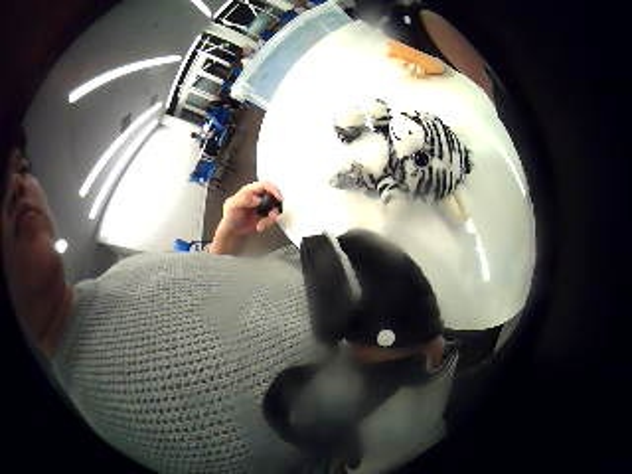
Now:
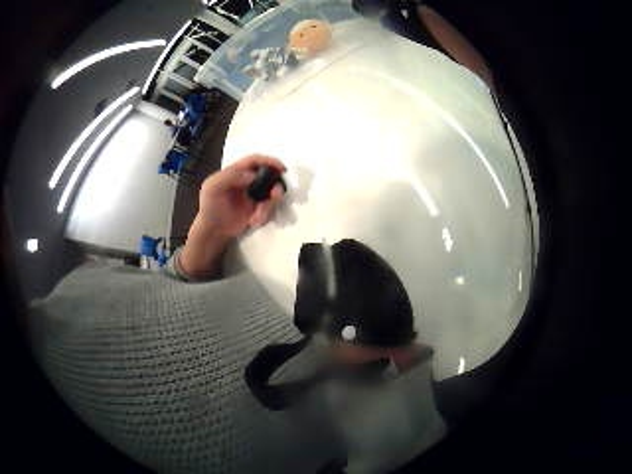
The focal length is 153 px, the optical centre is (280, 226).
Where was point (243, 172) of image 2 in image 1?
moved
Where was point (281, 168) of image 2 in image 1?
moved
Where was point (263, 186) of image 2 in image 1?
moved
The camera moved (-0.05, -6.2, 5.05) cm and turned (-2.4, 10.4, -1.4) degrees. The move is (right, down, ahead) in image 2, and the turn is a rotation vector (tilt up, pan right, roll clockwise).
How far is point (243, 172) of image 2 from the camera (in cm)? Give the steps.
Match in image 1: it moved, so can't triangulate
Depth by eye ≈ 20.5 cm
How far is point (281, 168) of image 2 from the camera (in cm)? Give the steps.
Match in image 1: it moved, so can't triangulate
Depth by eye ≈ 21.0 cm
